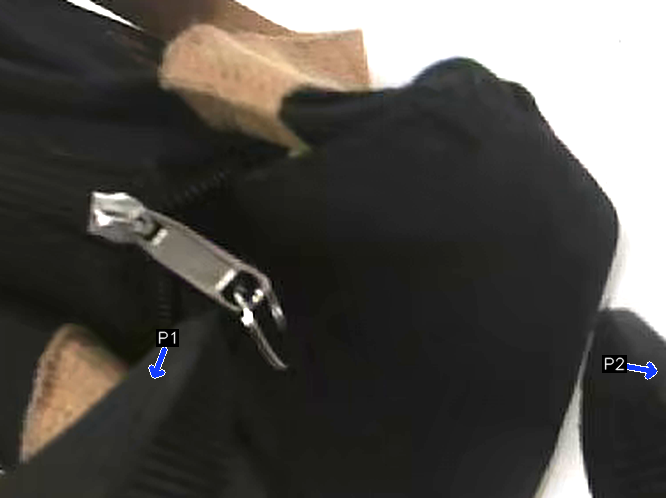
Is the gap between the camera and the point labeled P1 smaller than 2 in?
No.

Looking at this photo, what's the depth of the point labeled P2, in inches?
Close to 3.9 in.

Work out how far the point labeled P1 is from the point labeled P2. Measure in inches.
Roughly 2.3 in in a straight line.

